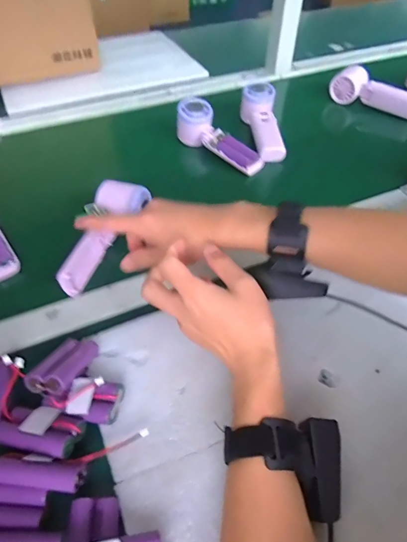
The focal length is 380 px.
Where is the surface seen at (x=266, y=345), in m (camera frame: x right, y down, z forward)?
(0.051, 0.060, 0.307)

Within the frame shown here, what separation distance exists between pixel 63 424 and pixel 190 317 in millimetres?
140

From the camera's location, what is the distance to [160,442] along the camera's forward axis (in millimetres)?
327

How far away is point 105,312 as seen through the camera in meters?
0.416

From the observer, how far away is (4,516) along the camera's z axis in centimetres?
28.4

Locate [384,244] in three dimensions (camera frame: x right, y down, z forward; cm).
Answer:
(15.3, -2.2, 32.1)

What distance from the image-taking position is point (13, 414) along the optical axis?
32.9 cm

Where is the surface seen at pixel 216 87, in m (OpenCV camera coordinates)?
(0.027, -0.375, 0.775)

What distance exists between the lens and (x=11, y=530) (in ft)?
0.905

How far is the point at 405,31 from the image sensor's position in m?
1.197

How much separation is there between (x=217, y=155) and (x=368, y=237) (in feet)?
1.123

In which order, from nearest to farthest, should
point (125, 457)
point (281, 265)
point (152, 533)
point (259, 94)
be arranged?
point (152, 533) → point (125, 457) → point (281, 265) → point (259, 94)

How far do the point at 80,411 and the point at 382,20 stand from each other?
4.679 feet

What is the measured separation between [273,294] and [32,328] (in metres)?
0.252

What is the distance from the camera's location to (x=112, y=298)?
42.7 centimetres

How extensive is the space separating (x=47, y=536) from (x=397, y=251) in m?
0.347

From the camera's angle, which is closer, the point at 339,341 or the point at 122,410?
the point at 122,410

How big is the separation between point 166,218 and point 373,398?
262 millimetres

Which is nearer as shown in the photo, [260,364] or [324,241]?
[260,364]

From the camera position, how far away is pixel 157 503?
29.5cm

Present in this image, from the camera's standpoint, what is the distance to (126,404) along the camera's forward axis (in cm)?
34.2

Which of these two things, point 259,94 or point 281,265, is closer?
point 281,265

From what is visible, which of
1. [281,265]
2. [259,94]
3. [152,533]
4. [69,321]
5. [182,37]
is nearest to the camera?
[152,533]
